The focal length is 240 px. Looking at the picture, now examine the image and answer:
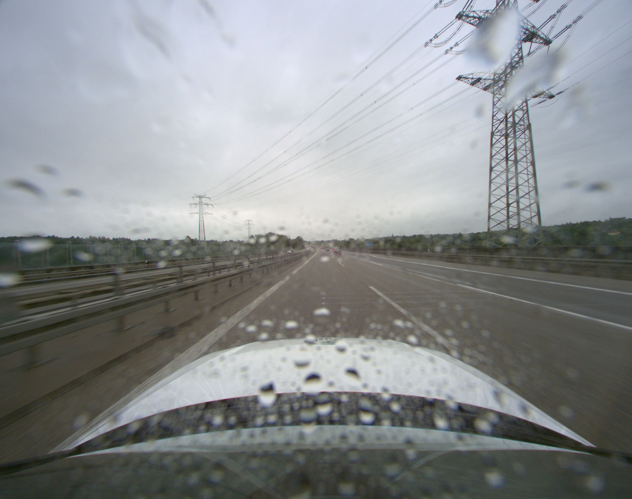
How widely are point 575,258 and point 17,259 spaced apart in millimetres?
40991

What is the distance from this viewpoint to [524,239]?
45.2m

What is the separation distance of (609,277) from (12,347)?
18.9 metres

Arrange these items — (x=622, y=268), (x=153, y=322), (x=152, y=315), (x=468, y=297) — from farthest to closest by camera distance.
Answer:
1. (x=622, y=268)
2. (x=468, y=297)
3. (x=152, y=315)
4. (x=153, y=322)

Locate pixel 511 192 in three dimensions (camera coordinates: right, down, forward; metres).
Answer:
(41.87, -12.04, 51.72)

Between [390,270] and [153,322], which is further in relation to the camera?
[390,270]

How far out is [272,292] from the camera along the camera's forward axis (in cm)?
859

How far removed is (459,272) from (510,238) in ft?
168

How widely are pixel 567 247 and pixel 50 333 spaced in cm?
2235

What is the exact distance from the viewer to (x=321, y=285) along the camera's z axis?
33.1 feet

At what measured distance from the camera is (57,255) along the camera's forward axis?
2269 cm

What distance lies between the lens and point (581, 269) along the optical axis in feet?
43.4

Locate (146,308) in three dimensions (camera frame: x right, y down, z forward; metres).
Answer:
(-3.37, 1.15, 4.58)

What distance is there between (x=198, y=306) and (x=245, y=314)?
1.49 metres

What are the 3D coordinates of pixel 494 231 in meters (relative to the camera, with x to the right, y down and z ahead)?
(37.63, -3.55, 51.14)

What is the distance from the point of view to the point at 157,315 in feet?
17.9

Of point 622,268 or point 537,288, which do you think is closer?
point 537,288

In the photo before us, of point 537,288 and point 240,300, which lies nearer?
point 240,300

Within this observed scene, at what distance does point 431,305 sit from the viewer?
250 inches

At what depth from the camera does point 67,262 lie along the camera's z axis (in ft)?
77.9

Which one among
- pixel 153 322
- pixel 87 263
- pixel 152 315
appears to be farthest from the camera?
pixel 87 263

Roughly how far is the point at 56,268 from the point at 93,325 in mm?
28909

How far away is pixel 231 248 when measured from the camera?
65.9 m
